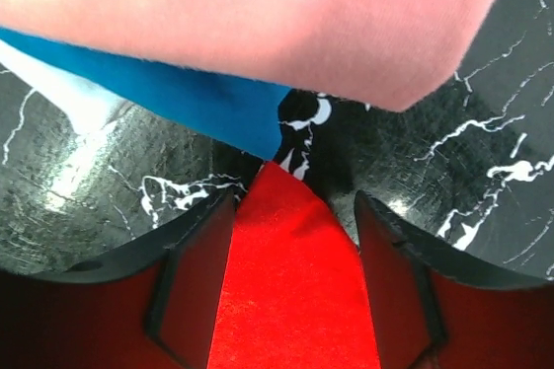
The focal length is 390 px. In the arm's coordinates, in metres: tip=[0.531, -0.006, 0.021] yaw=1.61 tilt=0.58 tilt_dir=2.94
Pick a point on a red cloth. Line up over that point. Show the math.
Red cloth: pixel (294, 326)
Spot straight below the gripper: (291, 197)
Offset right in the image ~ 0.002 m
Offset up in the image ~ -0.064 m
Image right, in the arm's axes = (cos(yaw), sin(yaw)) = (cos(1.61), sin(1.61)) = (-0.039, 0.999)
Image up, in the arm's axes = (-sin(yaw), cos(yaw)) = (-0.999, -0.039)
Move = offset right * image right + offset up * image up = 0.002 * (-0.039, 0.999) + (-0.064) * (-0.999, -0.039) = (0.064, 0.004) m
New position = tip + move = (0.531, -0.006) + (0.064, 0.004) = (0.595, -0.002) m
Distance to move = sqrt(0.064**2 + 0.004**2) = 0.064 m
Lined up already (within 0.02 m)? 0.064 >= 0.02, so no
